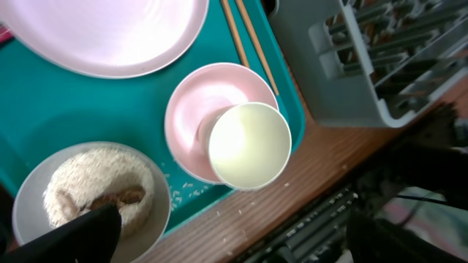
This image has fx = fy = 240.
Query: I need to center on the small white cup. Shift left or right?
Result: right
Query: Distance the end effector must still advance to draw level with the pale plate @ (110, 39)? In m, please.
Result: 0.178 m
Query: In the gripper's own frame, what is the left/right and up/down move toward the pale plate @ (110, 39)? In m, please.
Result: 0.122 m left / 0.052 m up
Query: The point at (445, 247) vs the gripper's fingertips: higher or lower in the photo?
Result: lower
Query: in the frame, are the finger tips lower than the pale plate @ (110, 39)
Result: yes
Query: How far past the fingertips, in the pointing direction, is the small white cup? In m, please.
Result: 0.133 m
